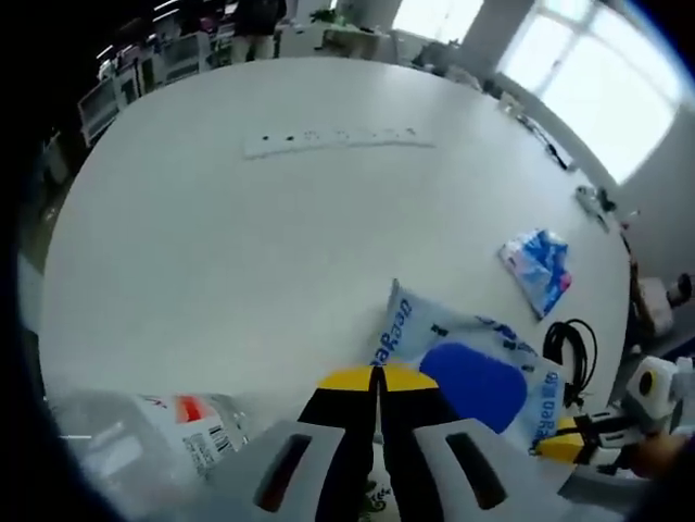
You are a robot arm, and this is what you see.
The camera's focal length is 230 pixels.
Input: Tell me the distance from the viewpoint to point 357,274. Measure in cm.
Output: ~19.0 centimetres
Input: How much distance separates the camera from point 207,175? Measure in cm.
Output: ~19.7 centimetres
Input: 40 centimetres — is point 253,144 closer than that to the camera?
Output: yes
Input: Is point 399,347 set back farther from the camera than point 383,178?
Output: no
Input: I want to know how far point 313,384 is from the camera. Measure in cm.
Output: ~14.3 centimetres
Input: Find the depth of point 447,82. Measure in cm.
Output: ~71.0 centimetres
